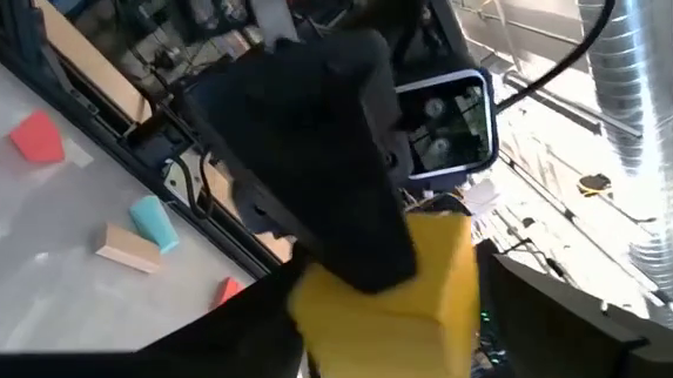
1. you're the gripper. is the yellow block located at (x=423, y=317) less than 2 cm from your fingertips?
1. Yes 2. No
2
